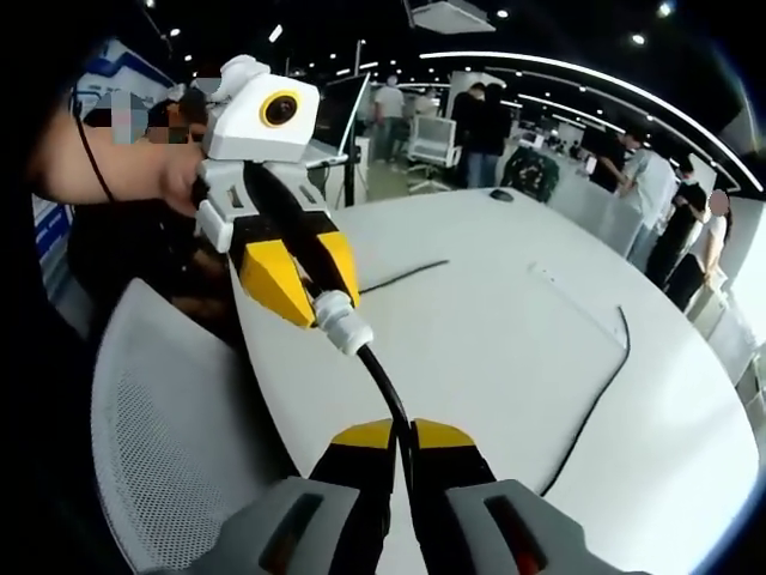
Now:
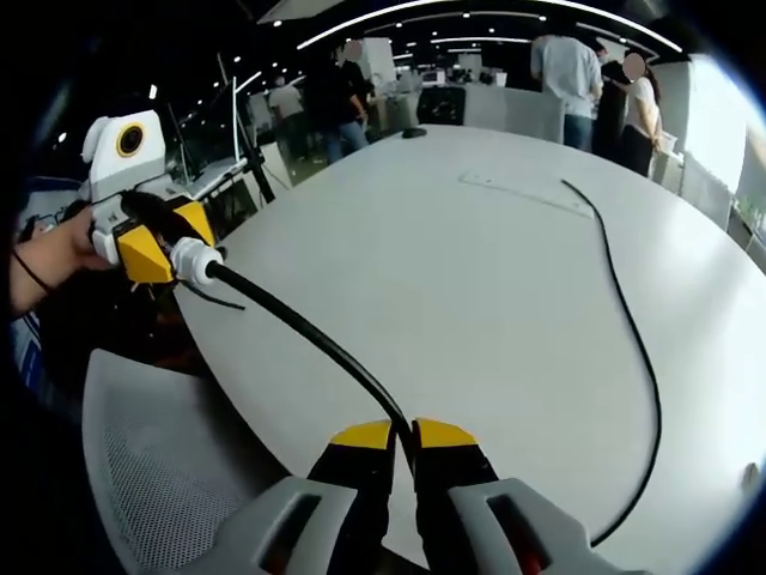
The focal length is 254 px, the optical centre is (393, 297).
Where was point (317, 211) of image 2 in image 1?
[396, 241]
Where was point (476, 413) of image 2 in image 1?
hidden
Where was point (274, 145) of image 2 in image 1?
[367, 142]
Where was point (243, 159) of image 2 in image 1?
[344, 155]
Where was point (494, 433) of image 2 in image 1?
hidden
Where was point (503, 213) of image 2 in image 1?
[555, 320]
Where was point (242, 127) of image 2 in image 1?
[353, 122]
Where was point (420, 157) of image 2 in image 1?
[502, 226]
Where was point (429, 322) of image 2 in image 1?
[465, 398]
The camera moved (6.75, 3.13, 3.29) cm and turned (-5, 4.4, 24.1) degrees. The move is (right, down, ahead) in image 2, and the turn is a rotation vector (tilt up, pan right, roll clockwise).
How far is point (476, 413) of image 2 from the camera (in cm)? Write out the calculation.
Same point in image 1: hidden, so can't triangulate
Estimated depth ≈ 20.1 cm
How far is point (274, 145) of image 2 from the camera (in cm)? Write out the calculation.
Same point in image 1: (367, 142)
Lens distortion: too large to triangulate
Estimated depth ≈ 161.5 cm
